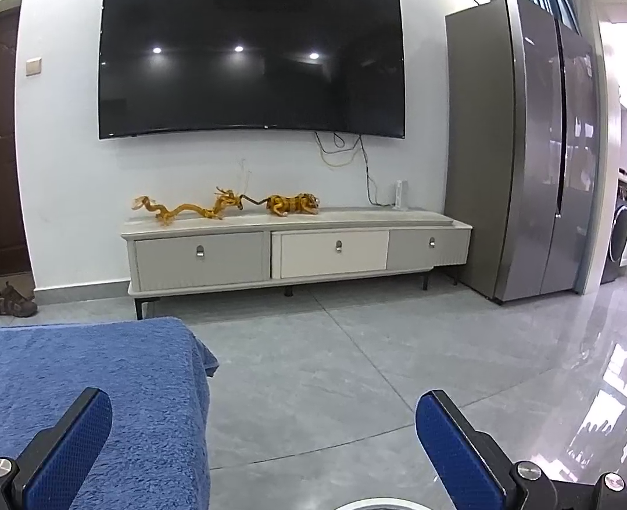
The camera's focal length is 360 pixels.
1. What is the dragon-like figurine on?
The dragon-like figurine is on the low cabinet.
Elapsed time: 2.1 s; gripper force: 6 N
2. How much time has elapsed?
2.1 s
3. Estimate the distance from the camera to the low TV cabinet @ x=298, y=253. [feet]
roughly 5 ft
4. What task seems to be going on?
Unclear; the gripper is open and empty
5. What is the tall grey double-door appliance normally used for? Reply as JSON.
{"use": "keeping food and drinks cold"}
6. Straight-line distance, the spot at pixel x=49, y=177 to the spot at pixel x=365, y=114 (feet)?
roughly 5 ft
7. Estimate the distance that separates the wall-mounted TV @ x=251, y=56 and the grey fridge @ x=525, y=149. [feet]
roughly 5 ft
